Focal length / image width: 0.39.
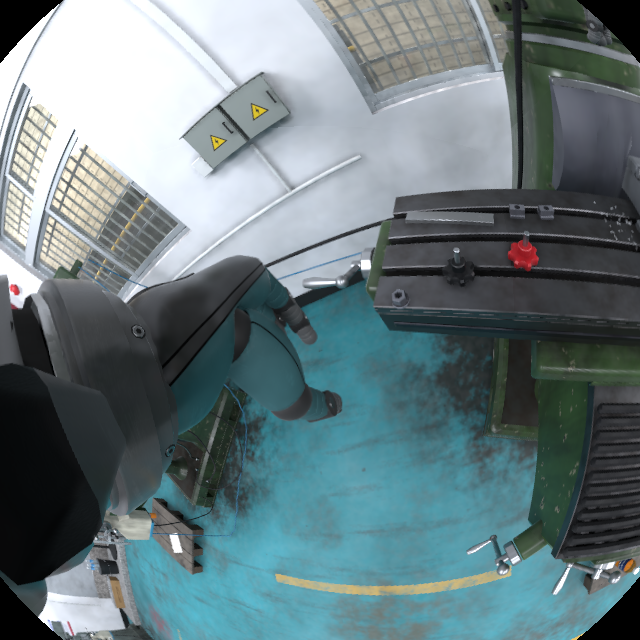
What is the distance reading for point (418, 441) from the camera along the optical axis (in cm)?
110.4

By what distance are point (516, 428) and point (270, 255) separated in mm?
1629

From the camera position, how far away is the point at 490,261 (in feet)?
0.903

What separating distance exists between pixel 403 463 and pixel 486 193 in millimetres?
1238

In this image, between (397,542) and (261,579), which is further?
(261,579)

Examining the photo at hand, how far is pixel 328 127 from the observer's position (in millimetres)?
892

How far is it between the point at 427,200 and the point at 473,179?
3.931 feet

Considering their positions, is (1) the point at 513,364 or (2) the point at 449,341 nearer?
(1) the point at 513,364

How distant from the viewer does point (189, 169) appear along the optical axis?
95.7 centimetres

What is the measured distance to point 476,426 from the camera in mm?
981

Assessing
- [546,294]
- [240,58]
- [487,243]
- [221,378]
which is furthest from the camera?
[240,58]

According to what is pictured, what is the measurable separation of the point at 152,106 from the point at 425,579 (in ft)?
8.623

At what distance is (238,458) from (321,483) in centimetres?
73.4

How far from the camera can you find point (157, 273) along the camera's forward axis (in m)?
1.482

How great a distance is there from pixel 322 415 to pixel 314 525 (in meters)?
1.524

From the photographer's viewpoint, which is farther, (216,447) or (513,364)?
(216,447)

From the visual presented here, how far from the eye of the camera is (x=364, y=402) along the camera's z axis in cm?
136.3

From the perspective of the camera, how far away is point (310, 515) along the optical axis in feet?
3.797

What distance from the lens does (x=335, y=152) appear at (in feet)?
3.294

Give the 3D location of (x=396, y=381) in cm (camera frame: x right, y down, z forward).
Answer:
(43.3, 34.8, 132.4)

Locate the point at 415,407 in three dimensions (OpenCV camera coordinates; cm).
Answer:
(51.1, 46.8, 119.9)

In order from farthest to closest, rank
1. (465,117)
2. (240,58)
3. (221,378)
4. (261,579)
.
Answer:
(261,579), (465,117), (240,58), (221,378)

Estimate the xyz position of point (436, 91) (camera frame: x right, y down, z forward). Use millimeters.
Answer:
(554, -1087, 720)
